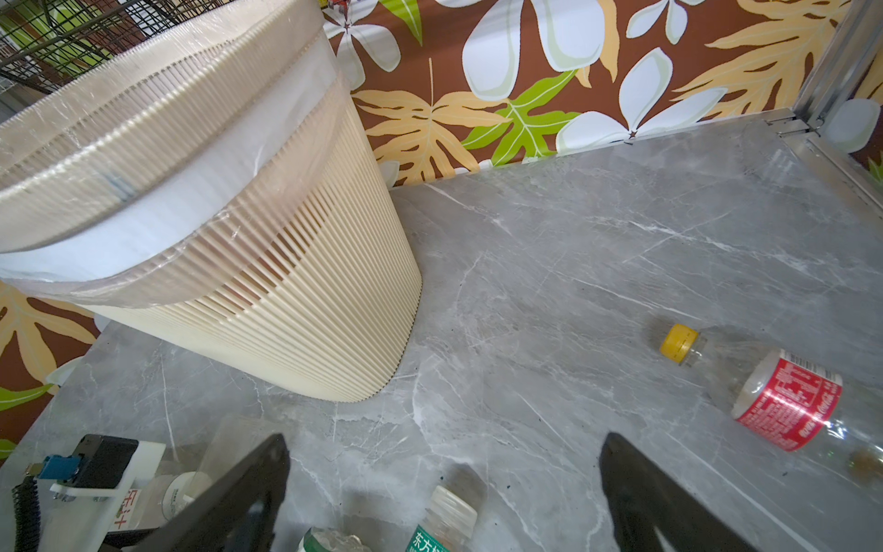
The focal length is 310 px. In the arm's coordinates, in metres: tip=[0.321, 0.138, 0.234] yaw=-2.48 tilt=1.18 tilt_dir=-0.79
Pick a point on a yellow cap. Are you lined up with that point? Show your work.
Yellow cap: at (682, 336)
Going straight down, the gripper lands at: (518, 516)
Gap right in the image ≈ 0.158 m
Gap up in the image ≈ 0.110 m
Image right, in the arm's axes = (cos(yaw), sin(yaw)) = (cos(-2.48), sin(-2.48)) = (-0.789, -0.614)
Image up, in the arm's axes = (-sin(yaw), cos(yaw)) = (0.614, -0.789)
Move = gap right × image right + gap up × image up = 0.158 × (-0.789, -0.614) + 0.110 × (0.614, -0.789) = (-0.057, -0.184) m
New position = tip + move = (0.321, 0.138) + (-0.057, -0.184) = (0.264, -0.046) m
Distance to move = √((-0.057)² + (-0.184)²) = 0.193 m
Lined up (within 0.02 m)? 0.193 ≥ 0.02, so no
